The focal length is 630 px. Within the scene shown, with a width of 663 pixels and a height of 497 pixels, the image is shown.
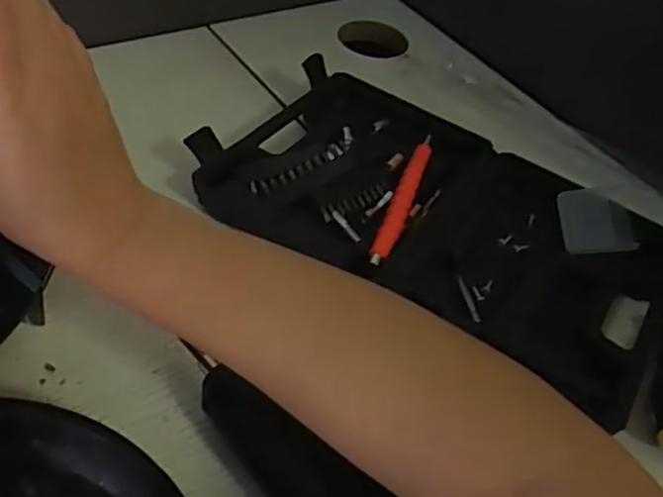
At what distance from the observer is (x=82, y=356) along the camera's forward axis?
0.392 m

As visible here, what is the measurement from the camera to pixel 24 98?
0.240 meters

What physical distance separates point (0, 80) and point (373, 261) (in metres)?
0.272

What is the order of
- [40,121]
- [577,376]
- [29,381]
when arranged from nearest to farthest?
[40,121] → [29,381] → [577,376]

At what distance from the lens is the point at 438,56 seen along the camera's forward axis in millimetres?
678

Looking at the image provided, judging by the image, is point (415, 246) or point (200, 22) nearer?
point (415, 246)

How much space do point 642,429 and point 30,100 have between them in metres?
0.387

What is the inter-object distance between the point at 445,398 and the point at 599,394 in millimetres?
190

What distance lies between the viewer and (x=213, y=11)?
0.684 metres

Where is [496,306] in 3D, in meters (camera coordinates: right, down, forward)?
(0.118, 0.041, 0.450)

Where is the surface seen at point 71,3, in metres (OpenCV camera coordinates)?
(-0.274, -0.258, 0.665)

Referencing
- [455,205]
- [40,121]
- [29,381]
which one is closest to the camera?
[40,121]

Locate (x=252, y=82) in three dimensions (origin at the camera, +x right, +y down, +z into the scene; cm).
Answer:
(-7.8, -16.4, 62.3)

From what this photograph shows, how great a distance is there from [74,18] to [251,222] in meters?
0.367

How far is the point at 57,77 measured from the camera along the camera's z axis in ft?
0.853

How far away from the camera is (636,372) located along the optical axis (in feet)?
1.366

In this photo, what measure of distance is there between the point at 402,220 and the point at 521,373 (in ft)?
0.703

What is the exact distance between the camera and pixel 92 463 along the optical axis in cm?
32.7

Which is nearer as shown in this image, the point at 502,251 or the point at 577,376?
the point at 577,376

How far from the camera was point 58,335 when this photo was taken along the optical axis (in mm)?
397

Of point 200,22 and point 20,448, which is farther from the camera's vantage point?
point 200,22

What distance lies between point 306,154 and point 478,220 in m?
0.148

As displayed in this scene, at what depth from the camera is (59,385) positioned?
37.6 centimetres
